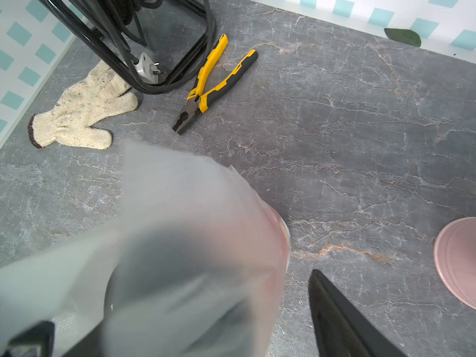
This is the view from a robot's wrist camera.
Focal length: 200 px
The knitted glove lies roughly 0.41 m from the fingertips.
